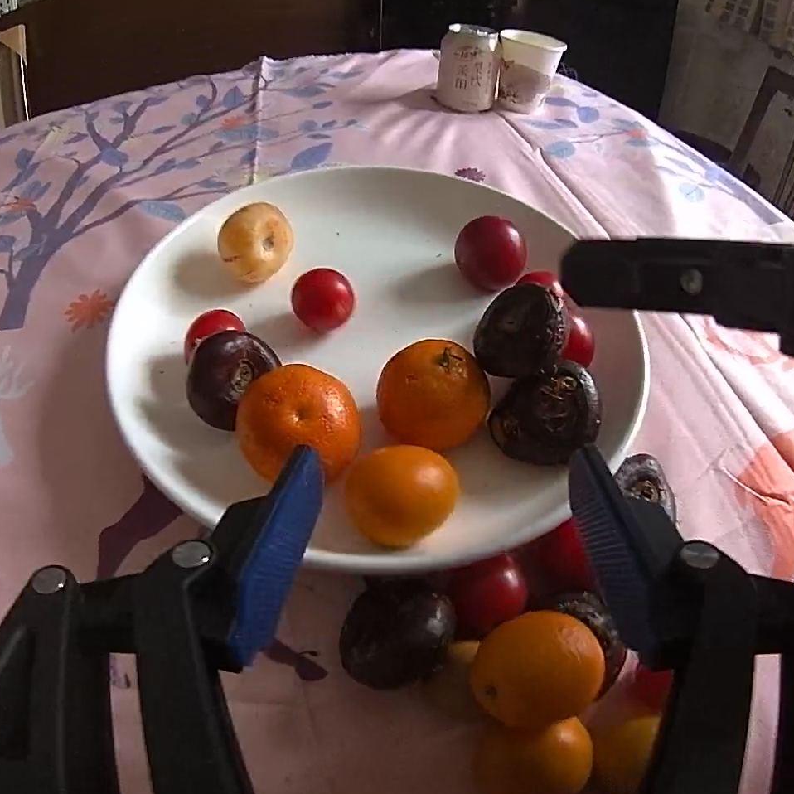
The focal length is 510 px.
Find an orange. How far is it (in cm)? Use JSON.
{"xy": [431, 387], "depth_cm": 19.0}
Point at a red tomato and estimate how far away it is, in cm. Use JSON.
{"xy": [320, 297], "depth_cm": 23.8}
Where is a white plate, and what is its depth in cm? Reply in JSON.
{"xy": [389, 226], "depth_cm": 31.9}
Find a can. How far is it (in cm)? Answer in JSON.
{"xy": [467, 55], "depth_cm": 47.4}
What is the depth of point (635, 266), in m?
0.120
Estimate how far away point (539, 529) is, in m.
0.160
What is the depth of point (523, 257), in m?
0.280
